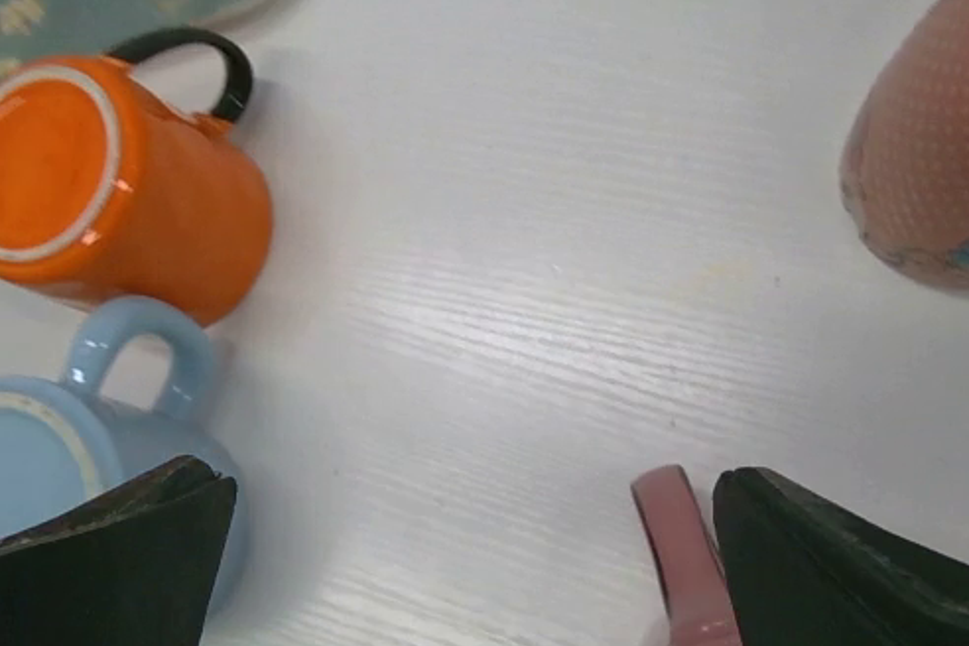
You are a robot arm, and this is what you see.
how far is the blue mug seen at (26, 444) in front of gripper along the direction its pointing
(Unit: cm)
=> 7.4
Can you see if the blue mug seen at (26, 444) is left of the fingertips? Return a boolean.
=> True
